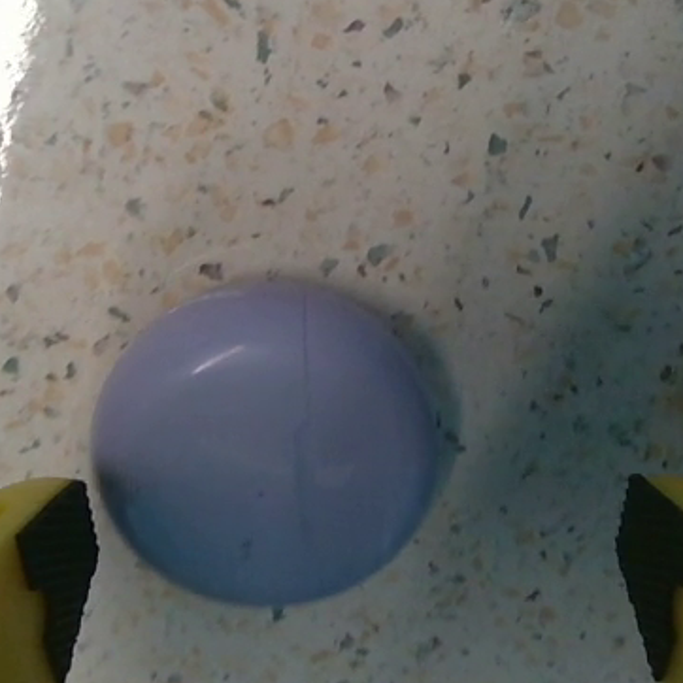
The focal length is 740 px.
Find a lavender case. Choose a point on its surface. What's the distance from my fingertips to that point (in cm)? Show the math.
Where the fingertips would meet: pixel (355, 514), depth ≈ 9.3 cm
Lavender case: pixel (272, 421), depth ≈ 10.1 cm
Ahead = object depth - fingertip depth = 10.1 - 9.3 = 0.8 cm
Right of the fingertips ≈ -1.1 cm
Down from the fingertips ≈ -1.0 cm
Distance = sqrt(ahead^2 + right^2 + down^2) = sqrt(0.8^2 + (-1.1)^2 + (-1.0)^2) = 1.7 cm
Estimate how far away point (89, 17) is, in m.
0.098
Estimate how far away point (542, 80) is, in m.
0.102
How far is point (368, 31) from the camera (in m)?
0.099
